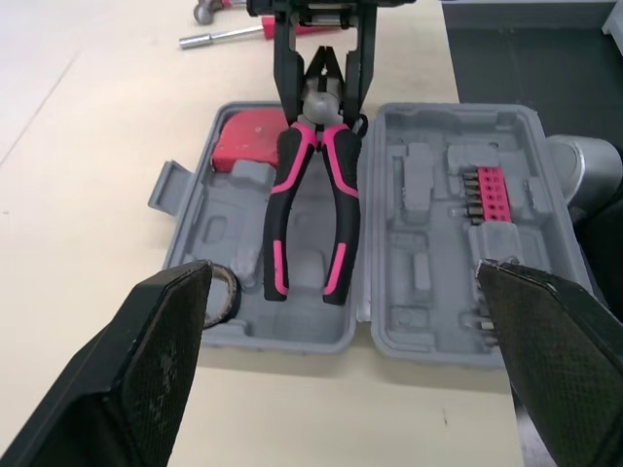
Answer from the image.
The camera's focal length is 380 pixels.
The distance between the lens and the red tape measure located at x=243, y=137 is 29.0 centimeters.
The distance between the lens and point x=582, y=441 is 6.4 centimeters.
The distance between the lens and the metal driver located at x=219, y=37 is 39.9 centimeters.
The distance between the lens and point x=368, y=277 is 22.3 centimeters.
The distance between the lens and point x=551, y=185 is 24.6 centimeters.
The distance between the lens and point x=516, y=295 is 8.4 centimeters.
